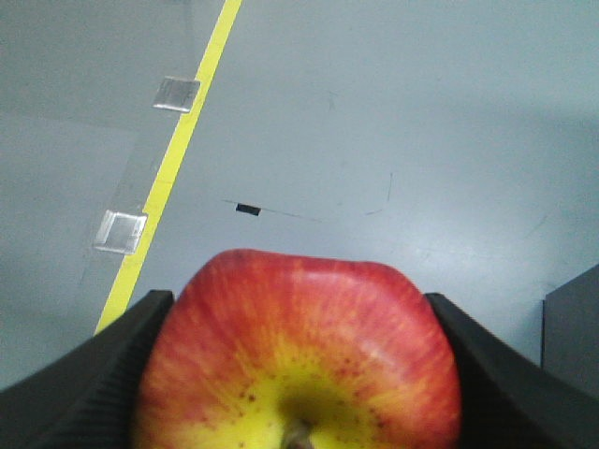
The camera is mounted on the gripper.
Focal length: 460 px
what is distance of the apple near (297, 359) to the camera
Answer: 0.10 metres
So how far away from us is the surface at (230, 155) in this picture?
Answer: 1.28 metres
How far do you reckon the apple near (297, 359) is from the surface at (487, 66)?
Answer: 1.40 metres
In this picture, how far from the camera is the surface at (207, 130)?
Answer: 1.32 metres
